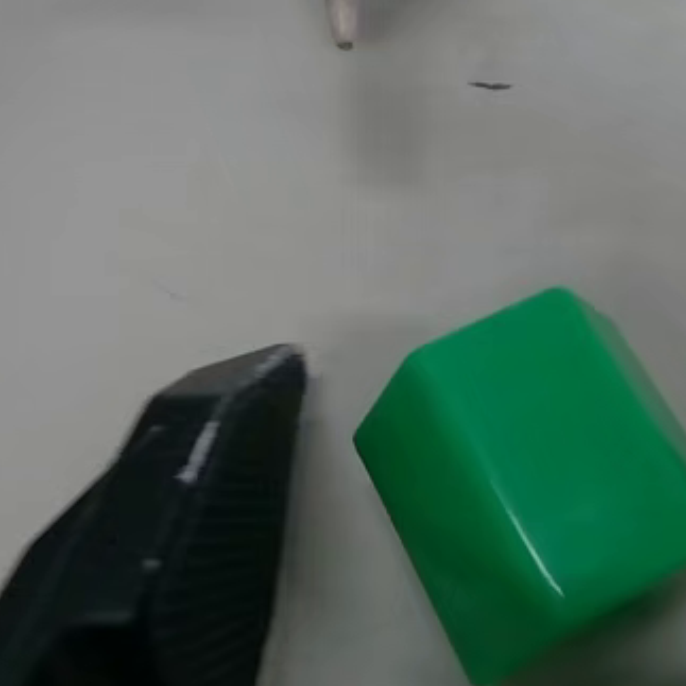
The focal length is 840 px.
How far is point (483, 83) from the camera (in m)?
0.127
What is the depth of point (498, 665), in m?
0.076
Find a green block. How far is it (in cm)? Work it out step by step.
Pixel: (540, 481)
Edge pixels: (452, 334), (611, 610)
Size in the image = √((611 - 452)² + (610 - 334)²) = 319 px
Actual size ≈ 3.1 cm
Depth = focal length × actual size / size in the image = 840 × 3.1 / 319 = 8.2 cm
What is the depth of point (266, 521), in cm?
8.3
